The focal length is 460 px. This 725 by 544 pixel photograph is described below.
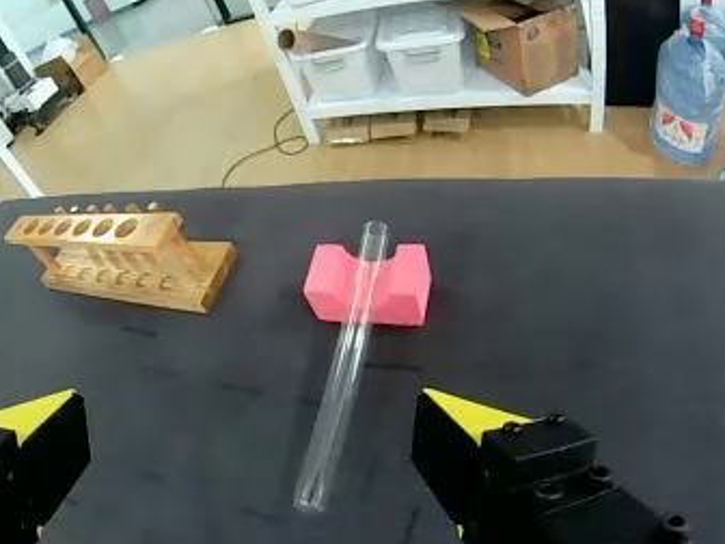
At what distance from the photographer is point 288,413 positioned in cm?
29.4

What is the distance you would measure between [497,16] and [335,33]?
62.0 centimetres

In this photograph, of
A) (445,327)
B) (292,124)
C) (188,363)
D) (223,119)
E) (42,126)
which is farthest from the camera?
(42,126)

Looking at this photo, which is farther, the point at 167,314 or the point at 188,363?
the point at 167,314

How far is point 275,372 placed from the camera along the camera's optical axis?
31.7 centimetres

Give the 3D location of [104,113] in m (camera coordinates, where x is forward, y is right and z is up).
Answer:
(2.730, -1.802, 1.134)

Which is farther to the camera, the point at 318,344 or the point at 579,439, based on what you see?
the point at 318,344

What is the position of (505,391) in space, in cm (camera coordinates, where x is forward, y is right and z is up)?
(27.2, 9.2, -7.5)

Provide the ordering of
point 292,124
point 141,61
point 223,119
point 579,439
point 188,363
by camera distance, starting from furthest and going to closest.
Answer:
point 141,61 → point 223,119 → point 292,124 → point 188,363 → point 579,439

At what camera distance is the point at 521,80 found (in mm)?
1389

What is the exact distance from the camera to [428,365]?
0.30 meters

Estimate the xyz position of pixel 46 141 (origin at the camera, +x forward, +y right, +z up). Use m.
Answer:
(2.754, -2.365, 0.986)

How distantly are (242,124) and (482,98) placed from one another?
3.859ft

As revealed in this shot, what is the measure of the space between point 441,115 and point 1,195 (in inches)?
117.67

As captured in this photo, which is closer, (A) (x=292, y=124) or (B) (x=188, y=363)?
(B) (x=188, y=363)

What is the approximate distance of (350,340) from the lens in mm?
310

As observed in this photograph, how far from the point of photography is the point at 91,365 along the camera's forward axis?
0.35m

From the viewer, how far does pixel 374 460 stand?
26.2 cm

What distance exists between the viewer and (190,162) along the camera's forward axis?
1.97 meters

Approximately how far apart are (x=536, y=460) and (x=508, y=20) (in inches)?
58.87

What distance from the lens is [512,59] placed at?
53.41 inches

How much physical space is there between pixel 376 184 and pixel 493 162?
1206mm

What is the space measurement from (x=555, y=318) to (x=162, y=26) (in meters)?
4.50
